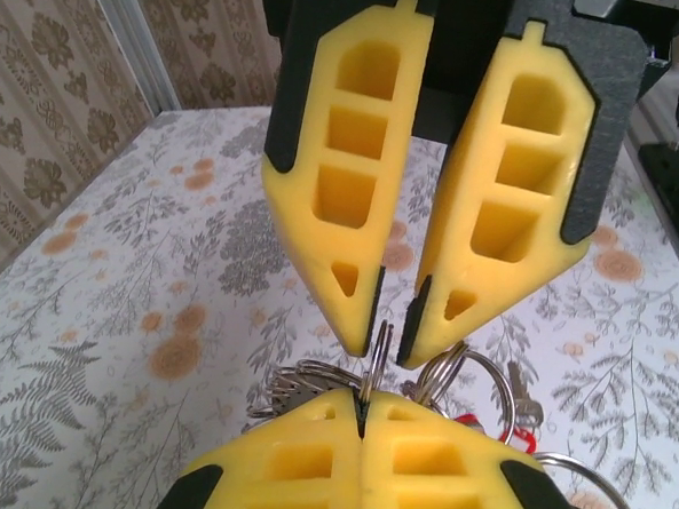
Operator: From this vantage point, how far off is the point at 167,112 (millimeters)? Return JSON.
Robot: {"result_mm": 783}
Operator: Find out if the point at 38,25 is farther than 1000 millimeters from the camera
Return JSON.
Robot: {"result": false}
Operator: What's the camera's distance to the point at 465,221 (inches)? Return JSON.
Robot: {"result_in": 3.2}
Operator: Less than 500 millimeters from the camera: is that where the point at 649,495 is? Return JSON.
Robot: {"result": true}
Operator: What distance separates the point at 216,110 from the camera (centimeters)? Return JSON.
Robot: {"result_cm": 75.7}
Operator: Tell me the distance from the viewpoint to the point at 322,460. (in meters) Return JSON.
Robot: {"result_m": 0.073}
